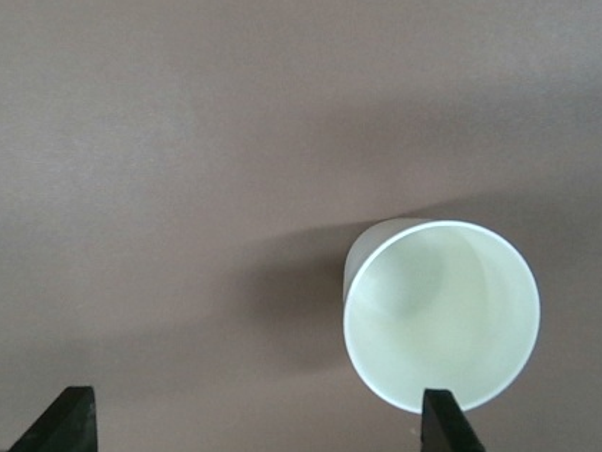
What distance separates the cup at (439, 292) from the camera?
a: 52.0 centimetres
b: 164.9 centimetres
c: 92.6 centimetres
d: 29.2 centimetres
d: 29.2 centimetres

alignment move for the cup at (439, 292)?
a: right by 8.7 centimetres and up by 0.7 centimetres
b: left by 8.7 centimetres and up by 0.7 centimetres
a: right by 8.7 centimetres and up by 0.7 centimetres

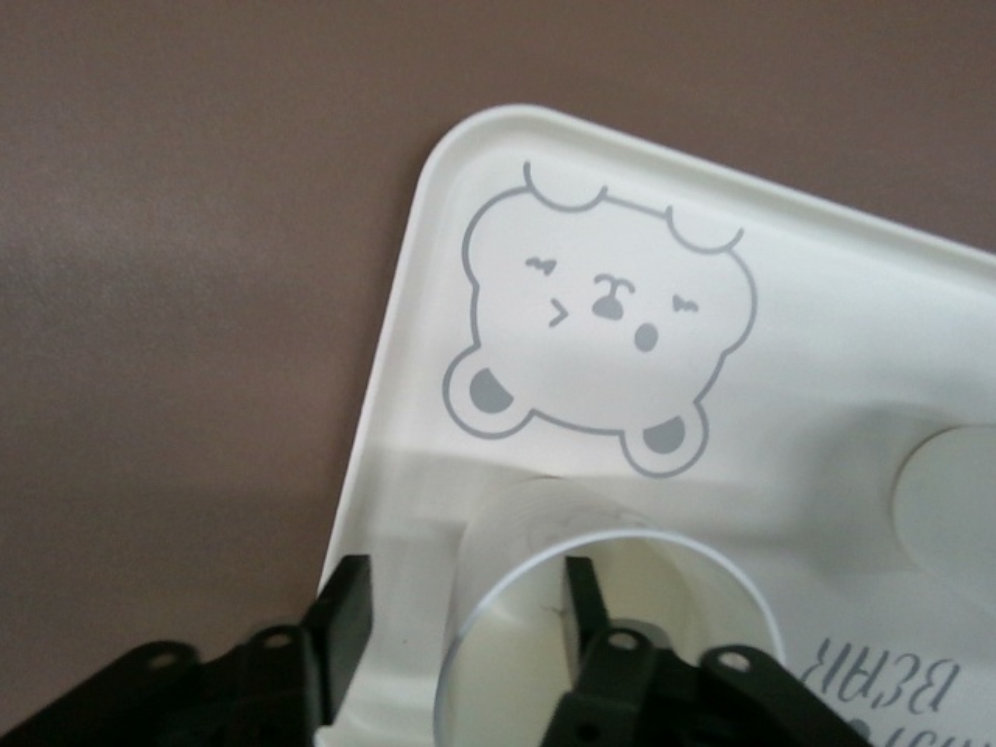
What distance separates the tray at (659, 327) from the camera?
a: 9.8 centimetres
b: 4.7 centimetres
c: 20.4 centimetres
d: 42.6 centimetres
c: 20.4 centimetres

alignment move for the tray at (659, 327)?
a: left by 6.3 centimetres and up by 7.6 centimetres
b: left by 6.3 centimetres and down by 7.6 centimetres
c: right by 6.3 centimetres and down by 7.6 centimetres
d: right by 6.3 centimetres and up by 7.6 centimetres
d: right by 6.3 centimetres and up by 7.6 centimetres

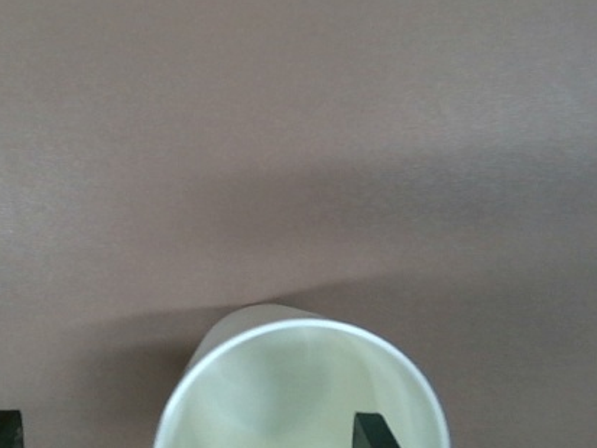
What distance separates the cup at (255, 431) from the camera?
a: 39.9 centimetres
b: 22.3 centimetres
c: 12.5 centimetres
b: 22.3 centimetres

